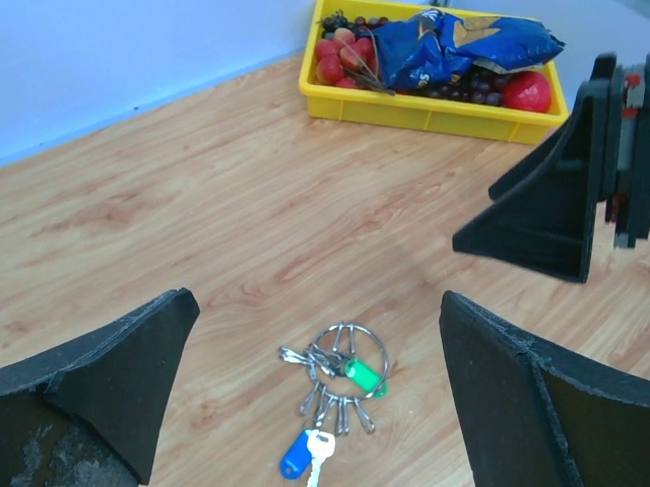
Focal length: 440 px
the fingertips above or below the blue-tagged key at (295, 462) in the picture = above
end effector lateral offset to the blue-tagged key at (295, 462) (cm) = 1.8 left
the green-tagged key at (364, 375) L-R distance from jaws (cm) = 5.0 right
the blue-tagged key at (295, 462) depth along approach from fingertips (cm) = 1.9
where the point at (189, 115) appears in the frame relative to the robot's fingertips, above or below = above
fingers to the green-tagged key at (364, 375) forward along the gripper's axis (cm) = 10.0
